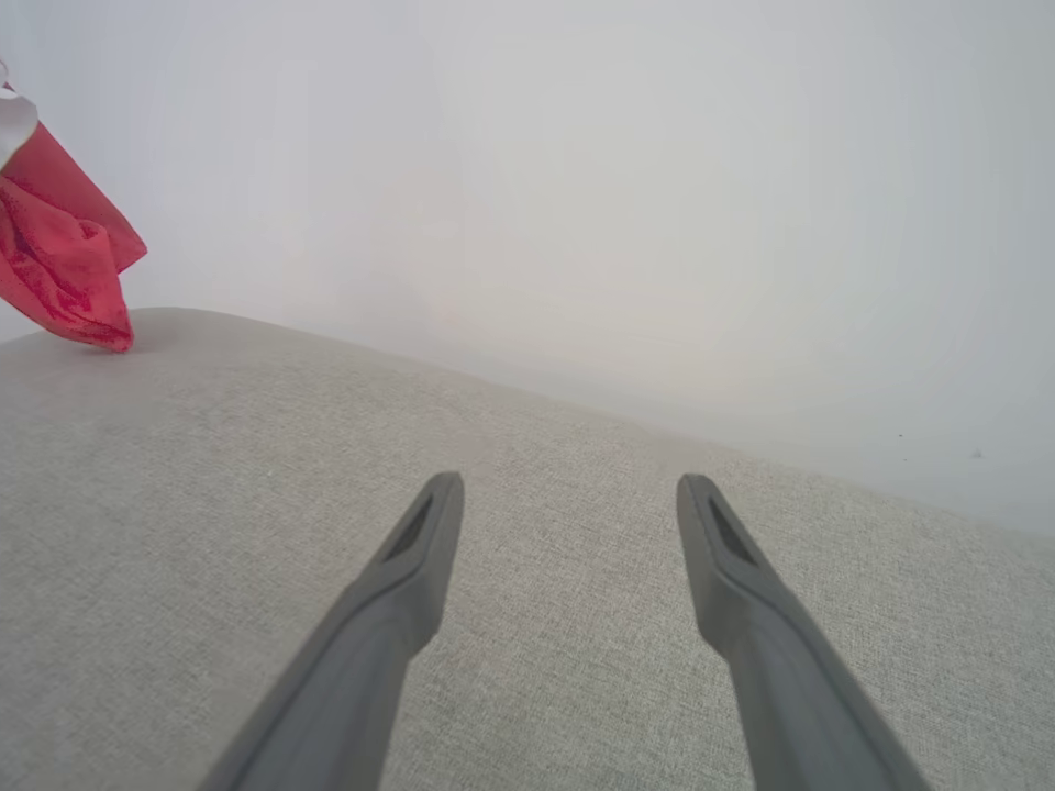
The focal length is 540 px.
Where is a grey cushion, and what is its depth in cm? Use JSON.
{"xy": [131, 507], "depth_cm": 25.9}
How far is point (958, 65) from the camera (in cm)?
36.5
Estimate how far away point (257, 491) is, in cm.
27.4
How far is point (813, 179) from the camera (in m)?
0.43
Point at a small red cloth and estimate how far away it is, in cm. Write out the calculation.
Position in the image: (48, 245)
Edge pixels: (7, 301), (114, 208)
Span in the image = sqrt((114 - 7)**2 + (301 - 208)**2) = 142 px
Actual span ~ 10.1 cm
Depth = focal length * actual span / span in the image = 540 * 10.1 / 142 = 38.4 cm
